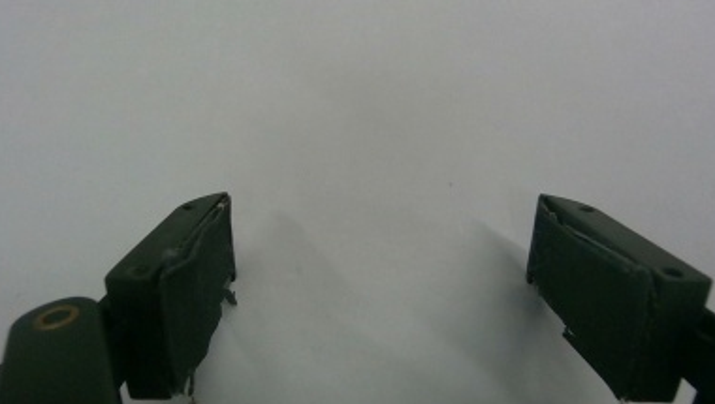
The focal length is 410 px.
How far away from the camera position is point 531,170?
129mm

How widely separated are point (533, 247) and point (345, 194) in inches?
2.10

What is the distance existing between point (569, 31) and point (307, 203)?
0.13 meters

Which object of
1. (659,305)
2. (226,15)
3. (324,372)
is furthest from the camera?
(226,15)

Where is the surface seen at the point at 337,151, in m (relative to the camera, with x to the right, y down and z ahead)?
(-0.006, -0.016, 0.128)

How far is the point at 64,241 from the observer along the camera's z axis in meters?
0.11

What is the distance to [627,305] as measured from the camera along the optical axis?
68mm

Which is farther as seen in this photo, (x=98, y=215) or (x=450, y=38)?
(x=450, y=38)

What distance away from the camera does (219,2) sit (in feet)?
0.52

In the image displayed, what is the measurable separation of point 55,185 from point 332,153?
8.2 cm

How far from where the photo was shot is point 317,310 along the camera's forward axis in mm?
106

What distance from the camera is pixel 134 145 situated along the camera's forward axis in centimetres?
12.5

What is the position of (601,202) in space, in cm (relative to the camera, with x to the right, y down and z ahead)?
(7.4, 0.0, 12.6)

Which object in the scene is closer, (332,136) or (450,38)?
(332,136)

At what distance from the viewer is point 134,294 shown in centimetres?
5.9

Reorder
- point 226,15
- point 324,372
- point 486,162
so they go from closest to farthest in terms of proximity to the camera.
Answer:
point 324,372 → point 486,162 → point 226,15

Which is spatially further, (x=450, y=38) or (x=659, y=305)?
(x=450, y=38)

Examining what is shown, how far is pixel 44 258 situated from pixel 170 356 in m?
0.07

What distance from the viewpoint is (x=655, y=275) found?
0.06m

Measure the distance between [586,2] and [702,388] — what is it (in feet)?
0.53

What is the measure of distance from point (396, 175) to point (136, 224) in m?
0.08

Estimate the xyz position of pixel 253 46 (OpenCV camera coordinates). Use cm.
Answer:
(-3.8, -5.7, 14.7)

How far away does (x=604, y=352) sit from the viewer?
0.240ft
